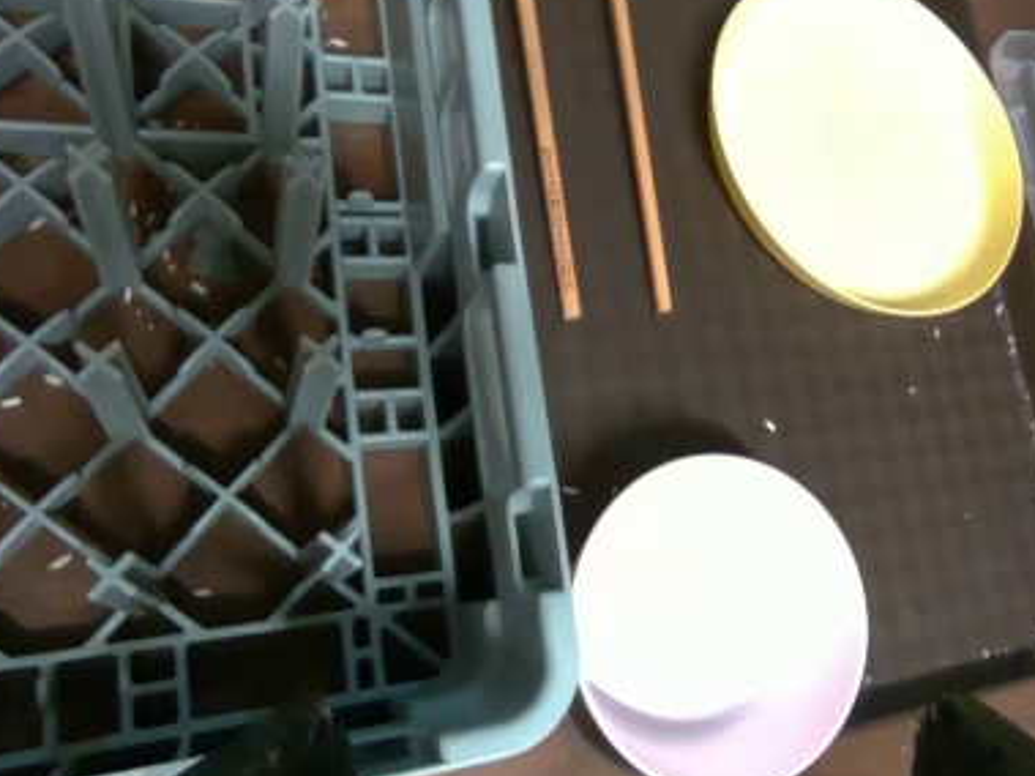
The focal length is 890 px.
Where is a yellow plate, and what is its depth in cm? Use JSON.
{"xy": [861, 124], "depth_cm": 44.5}
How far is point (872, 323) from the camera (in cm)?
43.1
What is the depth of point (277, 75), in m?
0.28
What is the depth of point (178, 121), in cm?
31.7
